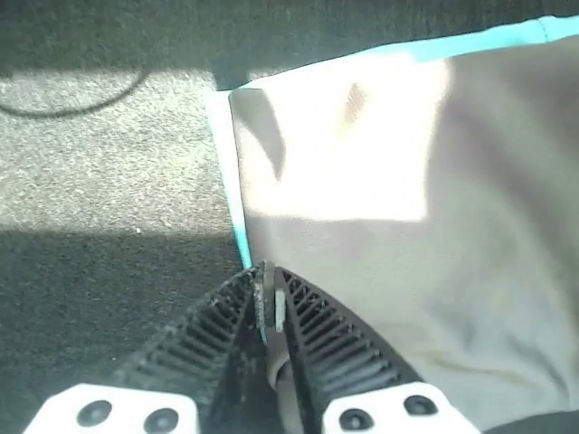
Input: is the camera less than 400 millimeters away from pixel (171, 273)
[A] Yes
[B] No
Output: A
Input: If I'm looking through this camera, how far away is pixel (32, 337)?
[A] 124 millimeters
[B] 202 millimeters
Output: B
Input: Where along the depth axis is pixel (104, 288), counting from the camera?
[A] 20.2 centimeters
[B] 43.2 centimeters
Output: A
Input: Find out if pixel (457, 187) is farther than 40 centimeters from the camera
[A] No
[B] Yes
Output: A
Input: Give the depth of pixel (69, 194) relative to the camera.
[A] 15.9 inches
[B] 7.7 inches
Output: B
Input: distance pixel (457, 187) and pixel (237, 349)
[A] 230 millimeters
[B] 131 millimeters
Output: B
